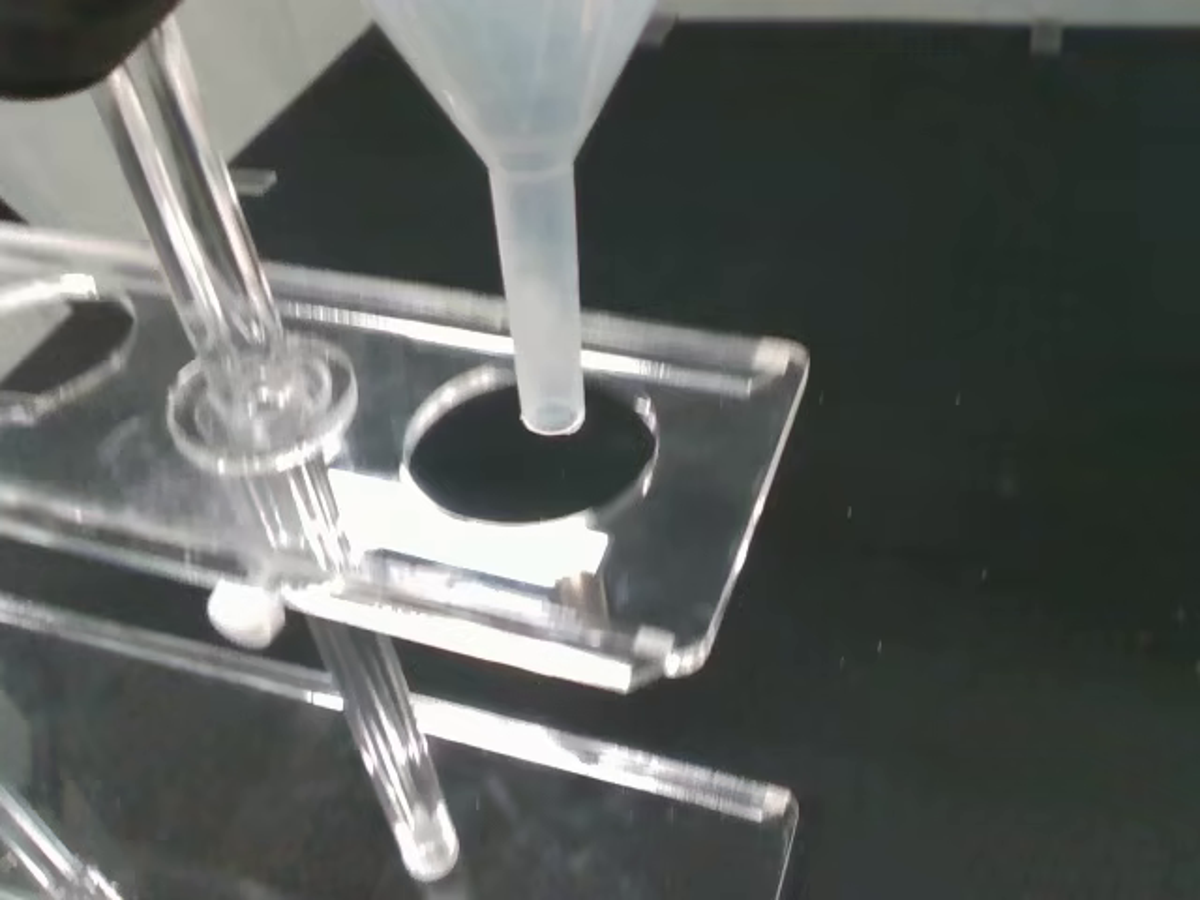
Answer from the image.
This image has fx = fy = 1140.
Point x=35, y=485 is 18 cm above the tabletop.
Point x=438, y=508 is 18 cm above the tabletop.
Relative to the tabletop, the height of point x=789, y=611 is 0 cm.
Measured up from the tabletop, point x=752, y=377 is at 18 cm.
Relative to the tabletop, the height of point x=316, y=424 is 18 cm.
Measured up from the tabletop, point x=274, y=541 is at 18 cm.
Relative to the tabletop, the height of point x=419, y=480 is 18 cm.
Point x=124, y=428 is 18 cm above the tabletop.
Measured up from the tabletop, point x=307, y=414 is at 18 cm.
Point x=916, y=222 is 0 cm above the tabletop.
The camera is 31 cm above the tabletop.
